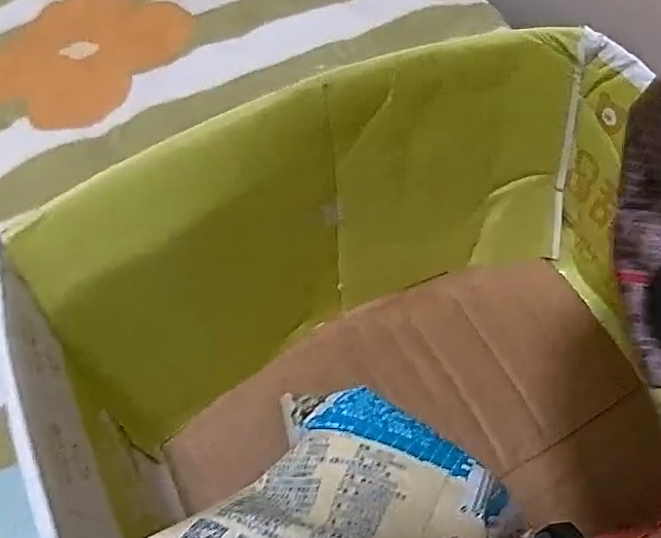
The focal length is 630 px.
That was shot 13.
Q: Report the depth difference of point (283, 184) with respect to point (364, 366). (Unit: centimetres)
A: -5.0 cm
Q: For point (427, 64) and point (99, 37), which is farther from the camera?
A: point (99, 37)
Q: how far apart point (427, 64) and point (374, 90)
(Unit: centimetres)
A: 2.5 cm
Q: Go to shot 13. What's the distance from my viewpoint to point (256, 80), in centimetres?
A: 69.1 cm
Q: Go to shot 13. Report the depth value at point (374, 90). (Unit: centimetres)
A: 23.3 cm
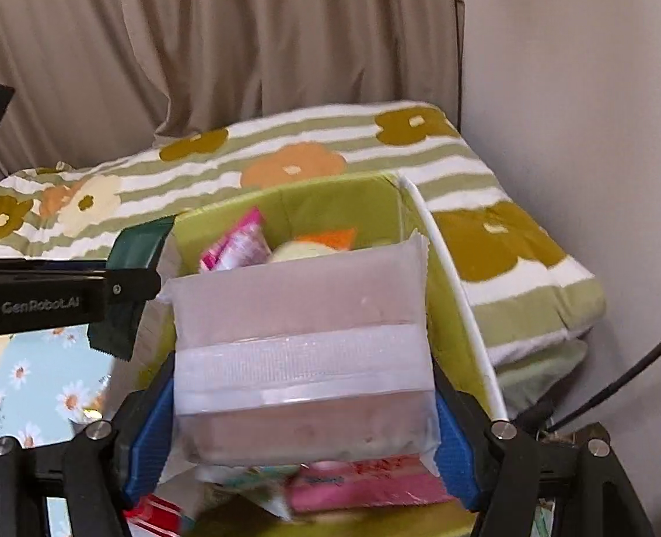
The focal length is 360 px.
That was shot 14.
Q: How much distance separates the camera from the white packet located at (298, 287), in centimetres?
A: 11.1 cm
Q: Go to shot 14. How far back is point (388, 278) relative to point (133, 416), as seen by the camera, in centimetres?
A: 3.3 cm
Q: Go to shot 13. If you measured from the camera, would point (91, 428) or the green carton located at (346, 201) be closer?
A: point (91, 428)
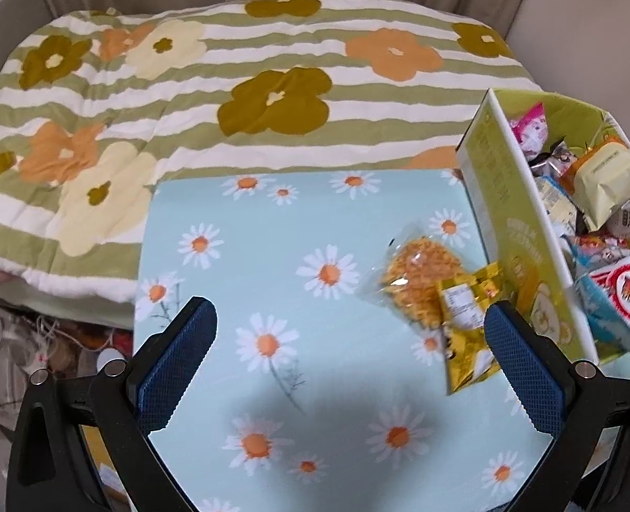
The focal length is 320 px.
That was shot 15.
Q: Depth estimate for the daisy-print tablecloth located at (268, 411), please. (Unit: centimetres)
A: 27.6 cm
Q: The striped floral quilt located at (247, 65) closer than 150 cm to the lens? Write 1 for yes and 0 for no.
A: 1
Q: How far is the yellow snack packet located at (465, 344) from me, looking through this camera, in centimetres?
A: 26.9 cm
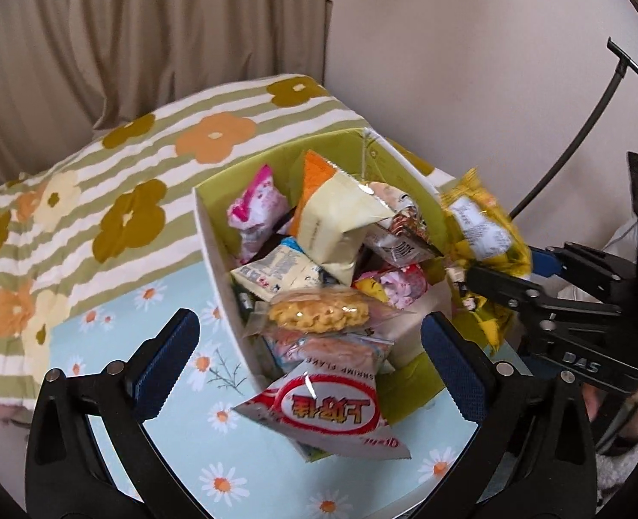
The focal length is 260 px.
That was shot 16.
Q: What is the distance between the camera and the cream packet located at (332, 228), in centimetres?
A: 23.2 cm
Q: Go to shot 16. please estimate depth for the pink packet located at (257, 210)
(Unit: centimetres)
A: 30.4 cm
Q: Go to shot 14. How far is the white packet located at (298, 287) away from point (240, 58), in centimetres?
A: 135.9 cm
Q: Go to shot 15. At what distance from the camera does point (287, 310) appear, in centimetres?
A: 31.6 cm
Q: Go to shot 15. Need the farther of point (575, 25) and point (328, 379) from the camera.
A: point (575, 25)
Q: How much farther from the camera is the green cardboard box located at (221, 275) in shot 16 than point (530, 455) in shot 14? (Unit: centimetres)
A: 18.8 cm
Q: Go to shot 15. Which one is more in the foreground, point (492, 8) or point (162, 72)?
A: point (162, 72)
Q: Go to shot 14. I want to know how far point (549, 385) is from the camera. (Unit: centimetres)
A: 57.2 cm
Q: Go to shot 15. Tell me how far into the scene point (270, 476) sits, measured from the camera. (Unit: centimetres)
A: 25.0 cm
